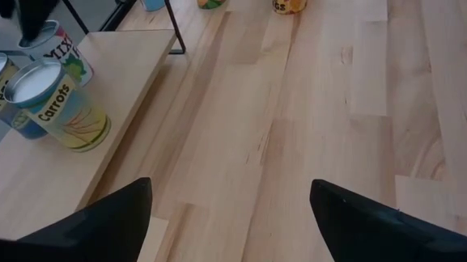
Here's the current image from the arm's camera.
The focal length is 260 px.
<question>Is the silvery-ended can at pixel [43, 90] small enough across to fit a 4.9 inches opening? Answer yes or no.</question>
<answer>yes</answer>
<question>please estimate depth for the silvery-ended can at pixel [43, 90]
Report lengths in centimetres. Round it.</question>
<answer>roughly 26 centimetres</answer>
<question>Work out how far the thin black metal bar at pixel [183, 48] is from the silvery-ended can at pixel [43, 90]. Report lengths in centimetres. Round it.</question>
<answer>roughly 27 centimetres</answer>
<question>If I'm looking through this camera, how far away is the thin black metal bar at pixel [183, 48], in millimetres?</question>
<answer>roughly 469 millimetres</answer>
